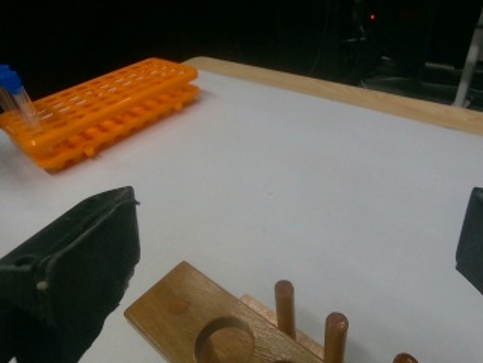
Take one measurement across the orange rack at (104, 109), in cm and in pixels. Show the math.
Physical size: about 22.0 cm
Edges: (20, 146), (188, 82)
Apparent size = sqrt((188 - 20)^2 + (146 - 82)^2) = 180 px
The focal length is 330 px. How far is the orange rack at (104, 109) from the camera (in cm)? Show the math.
Distance from the camera = focal length * physical size / apparent size = 330 * 22.0 / 180 = 40.3 cm
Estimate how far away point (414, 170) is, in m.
0.327
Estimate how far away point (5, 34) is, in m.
0.793
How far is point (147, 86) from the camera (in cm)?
44.4
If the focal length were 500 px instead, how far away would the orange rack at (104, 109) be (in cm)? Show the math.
Distance from the camera = focal length * physical size / apparent size = 500 * 22.0 / 180 = 61.1 cm
